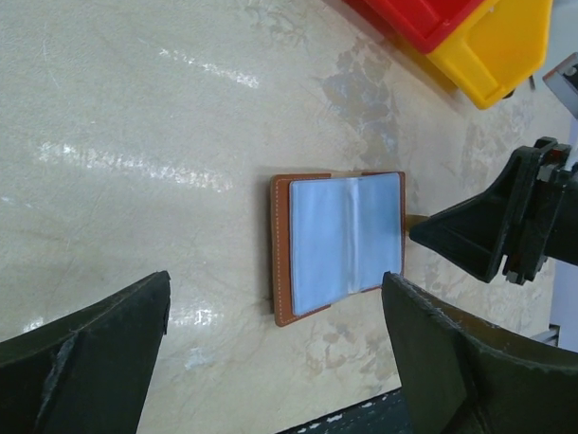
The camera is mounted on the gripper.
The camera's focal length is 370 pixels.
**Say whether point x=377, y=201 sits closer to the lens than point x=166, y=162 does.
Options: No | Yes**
No

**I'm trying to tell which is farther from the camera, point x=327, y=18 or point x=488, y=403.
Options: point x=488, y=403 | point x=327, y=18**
point x=327, y=18

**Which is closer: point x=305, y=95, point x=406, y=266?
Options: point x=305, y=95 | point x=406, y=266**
point x=305, y=95

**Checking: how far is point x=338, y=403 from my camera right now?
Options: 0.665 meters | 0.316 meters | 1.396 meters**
0.316 meters

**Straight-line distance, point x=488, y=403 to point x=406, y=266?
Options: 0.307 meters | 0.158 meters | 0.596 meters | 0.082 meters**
0.307 meters

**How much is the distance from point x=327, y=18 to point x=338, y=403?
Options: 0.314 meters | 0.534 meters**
0.314 meters

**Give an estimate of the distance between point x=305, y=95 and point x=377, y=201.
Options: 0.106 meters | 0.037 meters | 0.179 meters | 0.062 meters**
0.106 meters

